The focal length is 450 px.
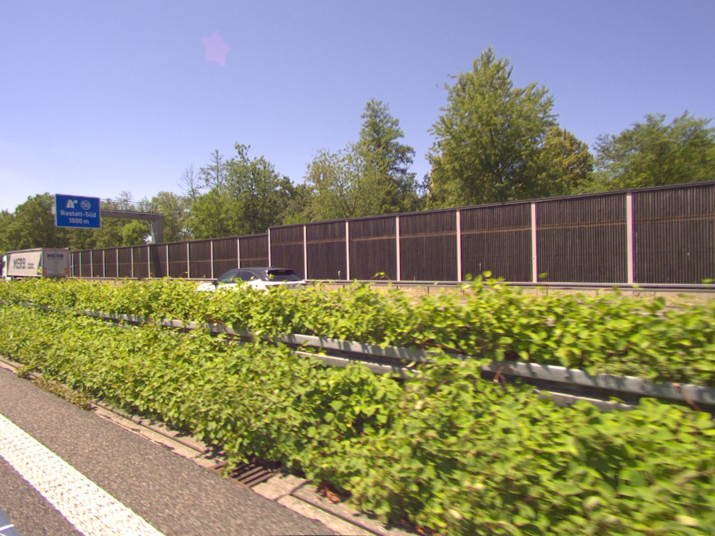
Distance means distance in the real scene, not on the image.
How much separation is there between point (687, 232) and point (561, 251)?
474 centimetres

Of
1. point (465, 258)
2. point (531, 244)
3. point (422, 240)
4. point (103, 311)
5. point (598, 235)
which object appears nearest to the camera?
point (103, 311)

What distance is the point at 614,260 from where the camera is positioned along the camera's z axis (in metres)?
21.2

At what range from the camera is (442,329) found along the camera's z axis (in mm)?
3946

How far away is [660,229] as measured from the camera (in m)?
20.2

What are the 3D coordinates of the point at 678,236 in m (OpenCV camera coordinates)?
(13.40, -1.31, 19.85)

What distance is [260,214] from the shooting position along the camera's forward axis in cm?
3853

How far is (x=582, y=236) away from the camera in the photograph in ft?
71.9

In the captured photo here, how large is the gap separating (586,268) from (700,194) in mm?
5048

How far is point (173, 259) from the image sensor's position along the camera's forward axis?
145 feet

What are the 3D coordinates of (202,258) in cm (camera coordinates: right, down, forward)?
(-1467, -83, 4104)

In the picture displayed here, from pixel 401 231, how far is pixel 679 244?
13.5m

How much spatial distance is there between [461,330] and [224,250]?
3736 cm

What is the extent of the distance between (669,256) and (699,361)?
2041 centimetres

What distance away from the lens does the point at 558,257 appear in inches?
888

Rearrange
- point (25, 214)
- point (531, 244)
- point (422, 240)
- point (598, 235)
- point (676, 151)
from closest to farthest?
1. point (598, 235)
2. point (531, 244)
3. point (422, 240)
4. point (676, 151)
5. point (25, 214)

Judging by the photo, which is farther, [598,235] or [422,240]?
[422,240]

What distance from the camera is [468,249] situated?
2528 cm

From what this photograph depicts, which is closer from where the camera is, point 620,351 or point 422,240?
point 620,351

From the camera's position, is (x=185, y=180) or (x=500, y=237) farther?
(x=185, y=180)

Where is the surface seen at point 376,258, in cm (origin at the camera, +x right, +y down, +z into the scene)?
(116, -59, 2901)

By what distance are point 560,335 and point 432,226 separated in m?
23.3

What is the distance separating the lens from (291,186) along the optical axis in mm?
55449
